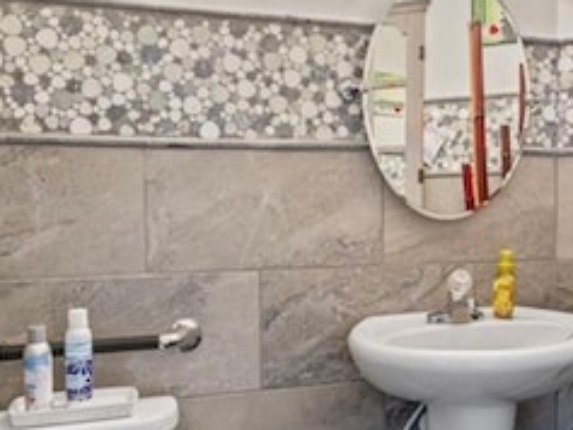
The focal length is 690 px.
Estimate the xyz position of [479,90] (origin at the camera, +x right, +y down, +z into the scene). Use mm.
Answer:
(540, -343, 1853)

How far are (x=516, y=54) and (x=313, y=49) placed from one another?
59 centimetres

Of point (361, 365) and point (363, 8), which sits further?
point (363, 8)

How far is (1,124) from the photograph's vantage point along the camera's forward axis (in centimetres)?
161

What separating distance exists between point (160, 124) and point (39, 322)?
515 mm

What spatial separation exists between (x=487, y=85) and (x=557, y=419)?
0.97m

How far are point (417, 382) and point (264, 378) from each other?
0.45 meters

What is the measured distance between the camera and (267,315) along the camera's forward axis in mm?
1725

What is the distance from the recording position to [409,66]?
71.2 inches

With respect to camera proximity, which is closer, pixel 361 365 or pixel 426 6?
pixel 361 365

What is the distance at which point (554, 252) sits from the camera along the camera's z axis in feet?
6.27

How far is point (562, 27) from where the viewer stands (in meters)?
1.91

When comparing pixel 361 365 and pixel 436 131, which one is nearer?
pixel 361 365

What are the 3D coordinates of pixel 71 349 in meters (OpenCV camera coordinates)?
(-0.42, 0.27, 1.49)

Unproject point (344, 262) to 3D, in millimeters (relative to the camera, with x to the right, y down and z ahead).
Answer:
(159, 121, 1773)

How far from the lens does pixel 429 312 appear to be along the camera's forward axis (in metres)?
1.79

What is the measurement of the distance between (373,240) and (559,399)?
73cm

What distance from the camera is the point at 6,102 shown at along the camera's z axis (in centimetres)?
161

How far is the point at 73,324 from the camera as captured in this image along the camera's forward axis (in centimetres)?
150

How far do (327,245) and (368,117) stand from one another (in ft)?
1.14

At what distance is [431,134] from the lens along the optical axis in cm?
181
